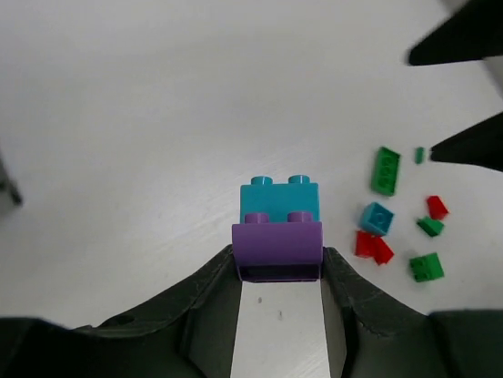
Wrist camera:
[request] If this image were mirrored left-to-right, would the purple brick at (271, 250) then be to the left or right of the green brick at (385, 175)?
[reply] right
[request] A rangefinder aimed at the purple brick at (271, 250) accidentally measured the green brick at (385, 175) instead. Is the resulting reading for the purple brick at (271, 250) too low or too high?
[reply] too high
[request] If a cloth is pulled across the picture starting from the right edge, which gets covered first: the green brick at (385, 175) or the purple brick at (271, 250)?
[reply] the green brick
